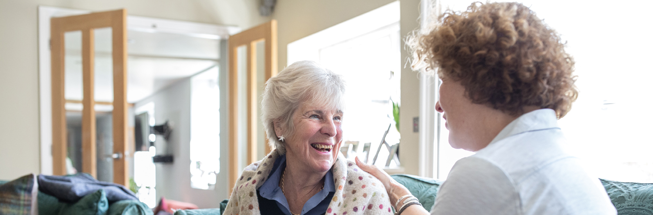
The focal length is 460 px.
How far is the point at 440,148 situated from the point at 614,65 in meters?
1.09

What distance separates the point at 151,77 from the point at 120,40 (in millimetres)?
2544

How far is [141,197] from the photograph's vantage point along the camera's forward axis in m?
6.25

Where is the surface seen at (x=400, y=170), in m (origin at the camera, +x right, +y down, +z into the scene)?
(0.50, 0.43, 3.13)

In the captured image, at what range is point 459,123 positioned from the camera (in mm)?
853

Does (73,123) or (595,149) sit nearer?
(595,149)

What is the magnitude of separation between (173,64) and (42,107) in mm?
2046

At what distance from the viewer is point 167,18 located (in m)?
4.50

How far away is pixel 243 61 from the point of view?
473 centimetres

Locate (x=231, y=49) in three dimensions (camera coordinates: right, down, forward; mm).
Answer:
(-961, -581, 4664)

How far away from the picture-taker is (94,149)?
407cm

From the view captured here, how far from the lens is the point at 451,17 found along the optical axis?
0.84 meters

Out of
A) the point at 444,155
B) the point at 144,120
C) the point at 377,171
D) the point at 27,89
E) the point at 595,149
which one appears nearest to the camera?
the point at 377,171

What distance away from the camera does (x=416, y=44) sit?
39.3 inches

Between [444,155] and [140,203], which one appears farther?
[444,155]

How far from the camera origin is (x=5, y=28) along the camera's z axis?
3971 millimetres

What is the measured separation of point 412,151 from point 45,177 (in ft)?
6.94

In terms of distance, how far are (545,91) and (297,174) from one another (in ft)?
3.17

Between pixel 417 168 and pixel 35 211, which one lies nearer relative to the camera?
pixel 35 211

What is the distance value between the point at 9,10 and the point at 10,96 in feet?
2.43

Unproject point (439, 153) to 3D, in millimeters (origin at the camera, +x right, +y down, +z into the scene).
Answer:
(688, 278, 2816)

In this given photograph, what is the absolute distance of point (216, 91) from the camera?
5.16 metres

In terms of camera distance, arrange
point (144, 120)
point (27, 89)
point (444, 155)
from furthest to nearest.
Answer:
1. point (144, 120)
2. point (27, 89)
3. point (444, 155)
